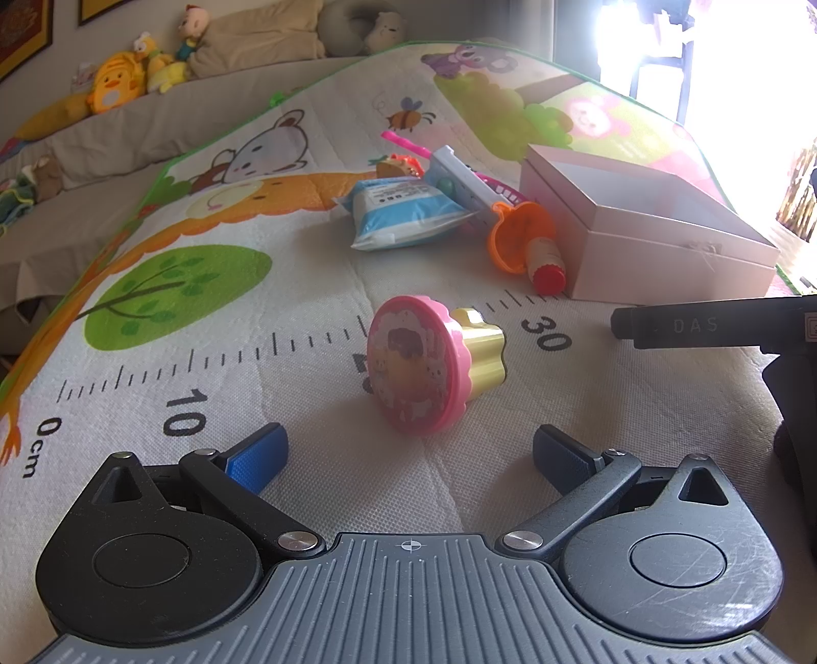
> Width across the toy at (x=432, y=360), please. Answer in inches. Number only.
2.2
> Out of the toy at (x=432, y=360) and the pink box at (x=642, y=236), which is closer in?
toy
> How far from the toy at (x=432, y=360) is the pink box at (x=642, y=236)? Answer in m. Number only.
0.186
